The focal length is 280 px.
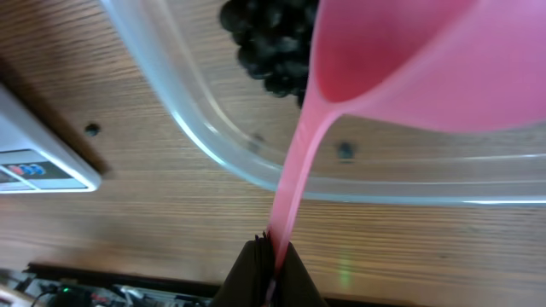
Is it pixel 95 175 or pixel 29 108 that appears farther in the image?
pixel 95 175

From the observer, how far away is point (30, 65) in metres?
0.173

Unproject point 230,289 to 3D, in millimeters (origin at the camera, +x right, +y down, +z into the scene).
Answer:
(-9, 30, 61)

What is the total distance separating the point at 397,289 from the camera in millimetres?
306

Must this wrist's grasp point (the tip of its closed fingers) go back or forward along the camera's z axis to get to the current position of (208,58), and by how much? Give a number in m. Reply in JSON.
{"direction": "forward", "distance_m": 0.051}

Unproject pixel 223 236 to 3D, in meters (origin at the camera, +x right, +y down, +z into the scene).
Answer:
(-0.050, 0.089, 0.294)

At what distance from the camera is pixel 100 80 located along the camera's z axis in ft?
0.561

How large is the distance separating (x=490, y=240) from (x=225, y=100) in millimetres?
223

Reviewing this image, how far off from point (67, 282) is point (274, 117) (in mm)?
578

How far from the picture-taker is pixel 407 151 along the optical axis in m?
0.164

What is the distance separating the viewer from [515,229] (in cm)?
19.5

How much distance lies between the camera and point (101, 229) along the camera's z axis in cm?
35.3

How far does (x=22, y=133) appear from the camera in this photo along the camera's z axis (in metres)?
0.190

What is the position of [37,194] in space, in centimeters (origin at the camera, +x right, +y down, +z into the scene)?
(-26.5, 4.8, 31.2)

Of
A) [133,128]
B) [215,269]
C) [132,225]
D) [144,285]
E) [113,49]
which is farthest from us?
[144,285]

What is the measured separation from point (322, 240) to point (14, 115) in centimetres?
25.8

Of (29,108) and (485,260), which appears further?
(485,260)

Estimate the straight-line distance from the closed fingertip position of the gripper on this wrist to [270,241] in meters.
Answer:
0.010

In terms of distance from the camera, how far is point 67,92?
0.604 feet

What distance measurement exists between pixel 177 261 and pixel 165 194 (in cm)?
17.0

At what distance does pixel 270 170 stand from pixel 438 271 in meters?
0.197

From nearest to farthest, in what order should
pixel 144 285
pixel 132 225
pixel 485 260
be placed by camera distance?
pixel 485 260, pixel 132 225, pixel 144 285

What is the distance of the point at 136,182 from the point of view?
0.250 meters

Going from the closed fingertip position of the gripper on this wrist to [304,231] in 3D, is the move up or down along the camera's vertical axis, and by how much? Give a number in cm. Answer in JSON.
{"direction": "down", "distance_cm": 3.7}

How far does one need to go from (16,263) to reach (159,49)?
0.744 meters

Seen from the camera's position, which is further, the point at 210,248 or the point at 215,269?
the point at 215,269

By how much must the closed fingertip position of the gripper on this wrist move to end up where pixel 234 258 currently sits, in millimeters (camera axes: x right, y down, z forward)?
(-43, 93, 239)
